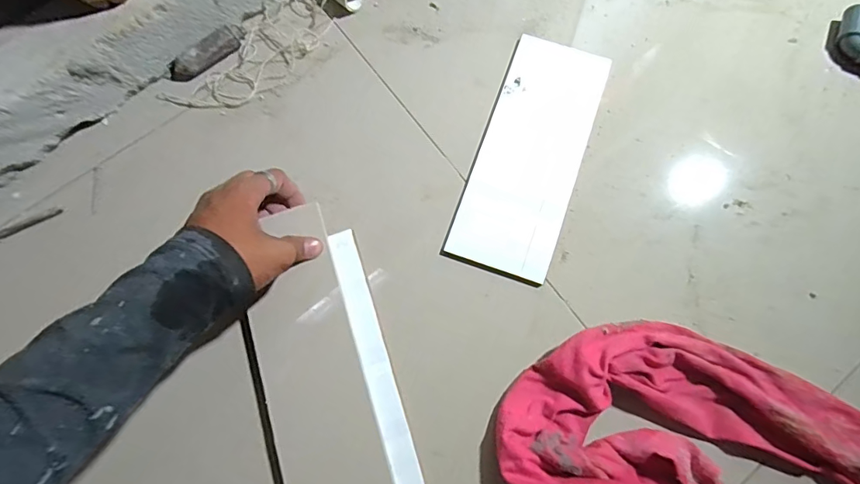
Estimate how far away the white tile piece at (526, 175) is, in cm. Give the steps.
Endpoints: (566, 45), (491, 270)
Physical size ≈ 23.6 cm
Size in the image = √((566 − 491)² + (270 − 45)²) = 237 px
Focal length ≈ 460 px
Distance from the camera = focal length × physical size ÷ size in the image = 460 × 23.6 ÷ 237 = 45.8 cm
